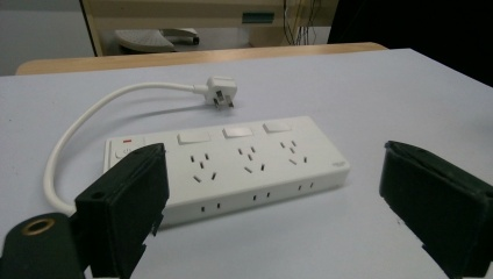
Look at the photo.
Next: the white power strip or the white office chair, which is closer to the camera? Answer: the white power strip
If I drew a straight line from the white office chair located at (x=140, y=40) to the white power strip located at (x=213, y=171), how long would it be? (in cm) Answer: 174.6 cm
